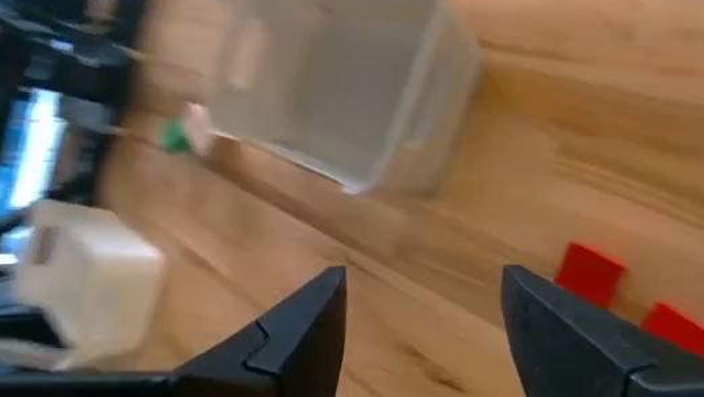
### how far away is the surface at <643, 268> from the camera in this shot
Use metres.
0.238 metres

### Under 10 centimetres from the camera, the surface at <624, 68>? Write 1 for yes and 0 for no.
0

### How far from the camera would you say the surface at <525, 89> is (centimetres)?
28.7 centimetres

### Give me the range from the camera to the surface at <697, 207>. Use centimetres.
22.1 centimetres

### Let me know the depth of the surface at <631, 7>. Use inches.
9.9 inches

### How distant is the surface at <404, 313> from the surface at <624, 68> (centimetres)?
22.0 centimetres

